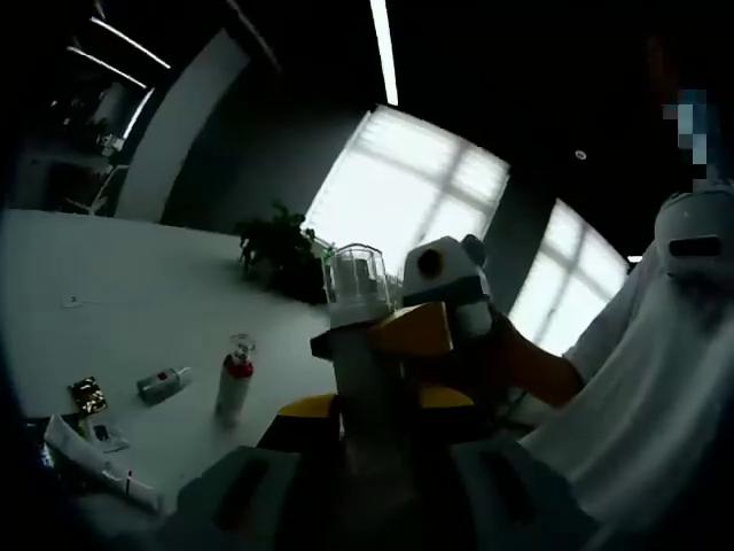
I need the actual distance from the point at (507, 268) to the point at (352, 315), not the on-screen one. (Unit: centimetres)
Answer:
260.3 centimetres
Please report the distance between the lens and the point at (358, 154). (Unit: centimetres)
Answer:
244.7 centimetres
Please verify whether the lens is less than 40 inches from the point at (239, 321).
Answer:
yep
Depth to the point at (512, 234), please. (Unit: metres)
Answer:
2.264 metres
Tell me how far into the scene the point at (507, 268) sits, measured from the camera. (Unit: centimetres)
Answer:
228.0 centimetres
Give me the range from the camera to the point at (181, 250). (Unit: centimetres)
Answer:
78.6 centimetres
